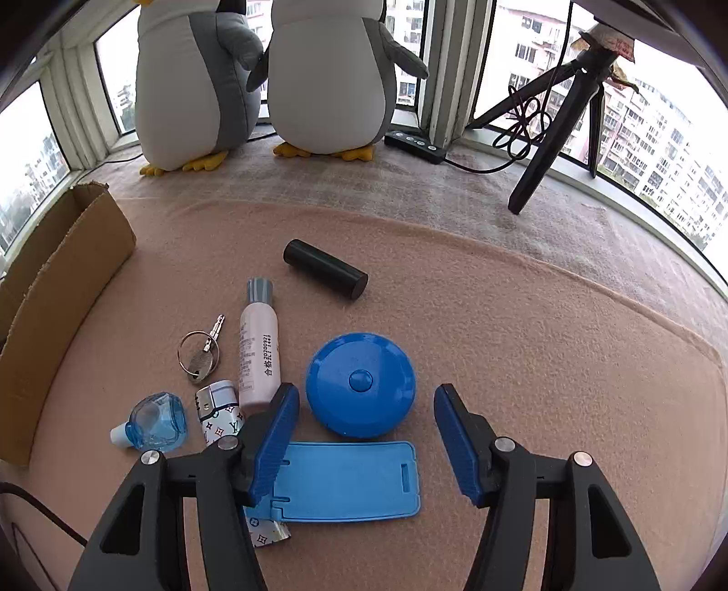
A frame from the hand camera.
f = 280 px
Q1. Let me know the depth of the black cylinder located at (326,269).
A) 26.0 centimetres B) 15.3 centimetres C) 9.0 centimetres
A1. B)

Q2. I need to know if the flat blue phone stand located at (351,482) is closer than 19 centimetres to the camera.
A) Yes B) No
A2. A)

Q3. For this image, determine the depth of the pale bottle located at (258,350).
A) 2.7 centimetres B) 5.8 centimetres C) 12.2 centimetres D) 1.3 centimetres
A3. C)

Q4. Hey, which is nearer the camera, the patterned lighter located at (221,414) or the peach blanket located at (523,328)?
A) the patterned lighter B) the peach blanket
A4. A)

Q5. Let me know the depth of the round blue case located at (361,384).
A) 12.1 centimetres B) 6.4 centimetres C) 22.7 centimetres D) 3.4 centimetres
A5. A)

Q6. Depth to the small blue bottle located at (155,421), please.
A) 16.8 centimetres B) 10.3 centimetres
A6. B)

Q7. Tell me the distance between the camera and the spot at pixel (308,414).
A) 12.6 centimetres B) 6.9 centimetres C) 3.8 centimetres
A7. A)

